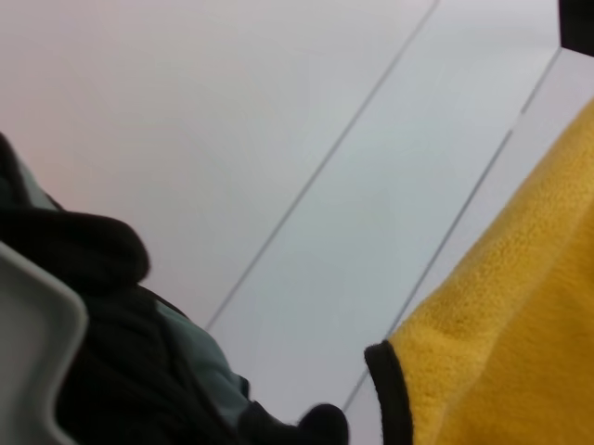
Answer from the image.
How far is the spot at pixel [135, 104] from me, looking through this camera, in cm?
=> It's about 45.5 centimeters away.
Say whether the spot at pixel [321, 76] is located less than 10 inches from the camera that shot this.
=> No
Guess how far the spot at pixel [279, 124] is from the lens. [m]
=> It's about 0.579 meters away.
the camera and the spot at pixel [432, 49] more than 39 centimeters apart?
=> Yes
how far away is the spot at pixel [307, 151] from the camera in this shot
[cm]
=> I'd estimate 62.4 centimeters.
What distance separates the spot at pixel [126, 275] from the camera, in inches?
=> About 7.4 inches.
